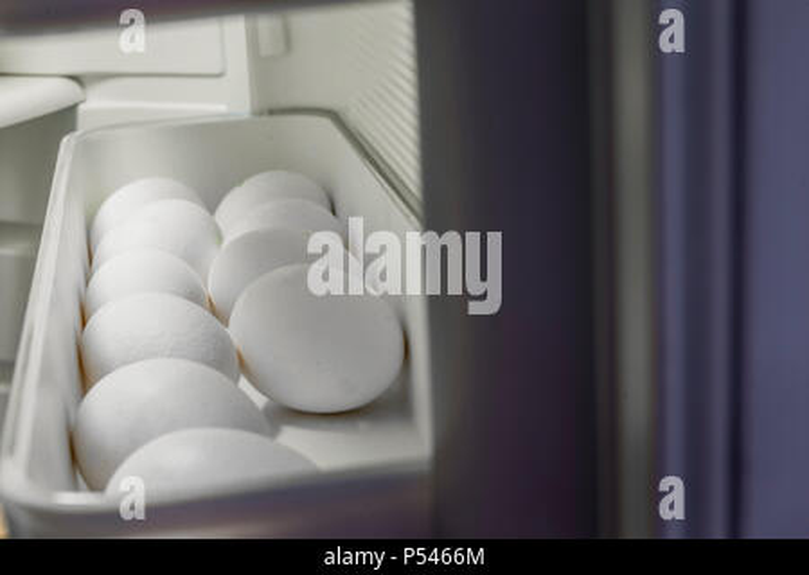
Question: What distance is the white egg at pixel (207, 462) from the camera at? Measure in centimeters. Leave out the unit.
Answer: 42.6

